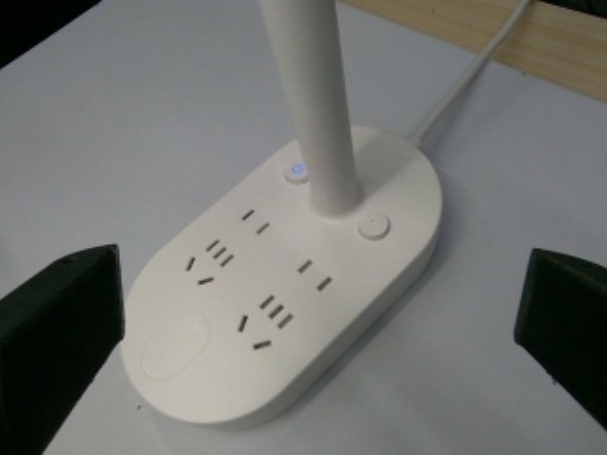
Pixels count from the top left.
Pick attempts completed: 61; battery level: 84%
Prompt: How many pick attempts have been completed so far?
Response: 61 pick attempts

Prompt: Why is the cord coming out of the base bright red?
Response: It isn't red; the cord is white.

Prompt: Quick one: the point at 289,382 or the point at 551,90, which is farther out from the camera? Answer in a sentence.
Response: Checking the point at 551,90 against the point at 289,382, the farther from the camera turns out to be the point at 551,90.

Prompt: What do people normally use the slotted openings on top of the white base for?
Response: They are for plugging in electrical devices to give them power.

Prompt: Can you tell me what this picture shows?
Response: A white oval base with power sockets, two round buttons and an upright post sits on a pale surface, with dark gripper fingers at the left and right edges.

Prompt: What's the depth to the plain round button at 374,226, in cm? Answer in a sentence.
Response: The estimated depth of the plain round button at 374,226 from the camera is 19.3 cm.

